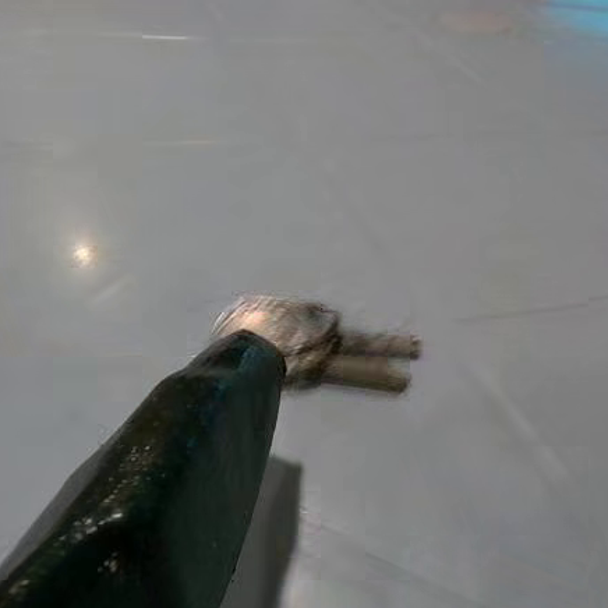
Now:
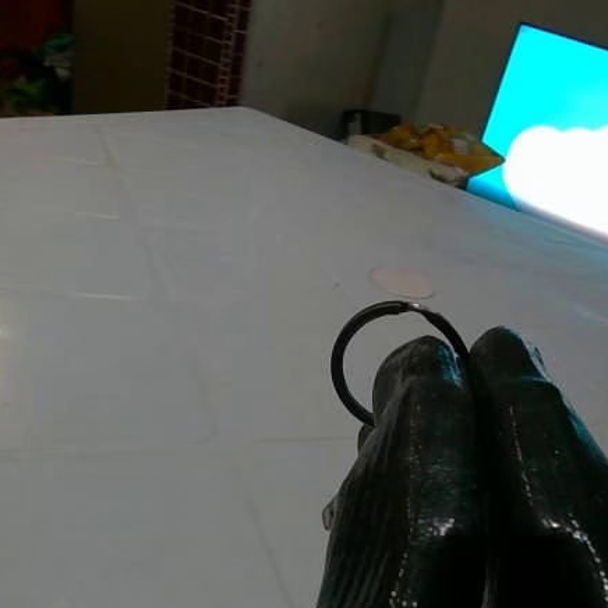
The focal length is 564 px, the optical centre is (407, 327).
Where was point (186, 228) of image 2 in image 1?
out of view
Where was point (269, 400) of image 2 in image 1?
[327, 116]
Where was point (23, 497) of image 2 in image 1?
[95, 186]
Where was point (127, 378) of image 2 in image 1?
[179, 101]
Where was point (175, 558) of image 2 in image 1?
[246, 228]
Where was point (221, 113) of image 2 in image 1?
out of view
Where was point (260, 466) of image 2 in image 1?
[323, 164]
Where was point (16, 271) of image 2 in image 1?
[52, 22]
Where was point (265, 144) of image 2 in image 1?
out of view
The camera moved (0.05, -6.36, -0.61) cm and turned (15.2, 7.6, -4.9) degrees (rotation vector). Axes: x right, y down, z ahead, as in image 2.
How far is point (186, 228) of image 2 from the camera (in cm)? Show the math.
In image 1: out of view, so can't triangulate
Depth ~ 40.5 cm
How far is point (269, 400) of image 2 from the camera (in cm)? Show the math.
In image 1: (327, 116)
Lens distortion: small
Corrected for the turn = (327, 116) rotated by (-15.2, -7.6, 4.9) degrees = (268, 263)
Shift in y = 263 - 400 = -137 px
Pixels from centre = 263 - 327 = -64 px
Depth = (focal length * move down - pixels from centre * move ahead) / shift = (564 * (-6.36) - (-64) * (-0.61)) / (-137) = (-3587.04 - 39.04) / (-137) = -3626.08 / (-137) = 26.5 cm
